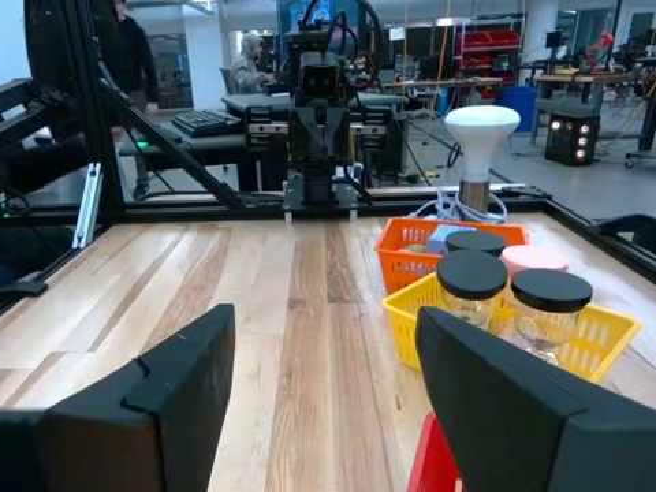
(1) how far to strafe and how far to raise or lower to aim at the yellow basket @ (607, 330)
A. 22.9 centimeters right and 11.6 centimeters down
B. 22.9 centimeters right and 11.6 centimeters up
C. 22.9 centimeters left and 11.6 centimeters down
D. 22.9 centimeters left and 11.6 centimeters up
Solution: A
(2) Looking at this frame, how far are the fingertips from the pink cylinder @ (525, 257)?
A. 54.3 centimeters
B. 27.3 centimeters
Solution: B
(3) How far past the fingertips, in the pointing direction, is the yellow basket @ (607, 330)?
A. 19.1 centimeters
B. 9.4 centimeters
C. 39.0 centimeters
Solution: A
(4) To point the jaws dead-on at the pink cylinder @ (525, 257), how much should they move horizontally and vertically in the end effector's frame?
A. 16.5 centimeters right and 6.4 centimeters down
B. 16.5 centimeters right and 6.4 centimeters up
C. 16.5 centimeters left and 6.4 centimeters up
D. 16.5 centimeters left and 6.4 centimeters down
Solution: A
